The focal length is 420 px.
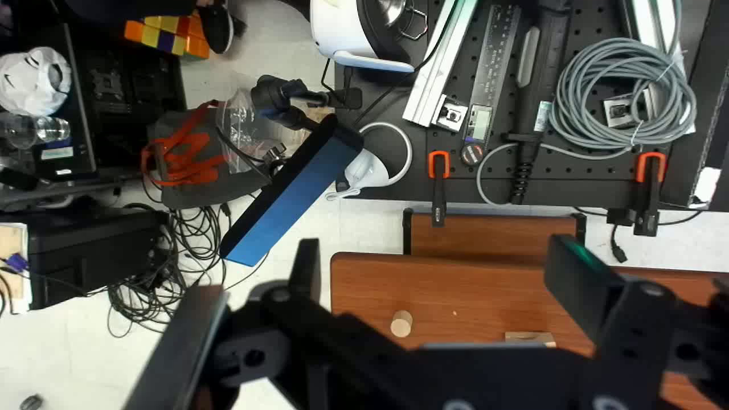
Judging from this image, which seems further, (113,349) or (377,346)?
(113,349)

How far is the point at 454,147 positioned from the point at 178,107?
120.8 cm

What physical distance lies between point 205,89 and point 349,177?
3.740 feet

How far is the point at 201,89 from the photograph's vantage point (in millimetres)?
1472

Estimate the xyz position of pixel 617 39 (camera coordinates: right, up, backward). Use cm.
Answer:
(29.7, 19.8, -49.3)

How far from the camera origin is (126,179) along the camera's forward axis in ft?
4.436

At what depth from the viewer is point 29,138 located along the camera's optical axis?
1.121 m

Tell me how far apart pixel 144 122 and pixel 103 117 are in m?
0.139

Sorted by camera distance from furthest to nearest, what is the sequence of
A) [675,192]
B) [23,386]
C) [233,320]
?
[23,386] > [675,192] > [233,320]

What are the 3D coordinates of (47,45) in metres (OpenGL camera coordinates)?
(-0.809, 0.411, -1.066)

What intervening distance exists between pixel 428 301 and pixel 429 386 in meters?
0.575

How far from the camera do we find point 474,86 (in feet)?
1.863

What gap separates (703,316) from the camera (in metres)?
0.111

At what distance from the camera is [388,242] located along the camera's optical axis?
4.869 feet

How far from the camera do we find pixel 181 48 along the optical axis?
1.277 metres

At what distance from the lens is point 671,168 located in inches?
20.88

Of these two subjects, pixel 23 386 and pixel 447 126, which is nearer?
pixel 447 126
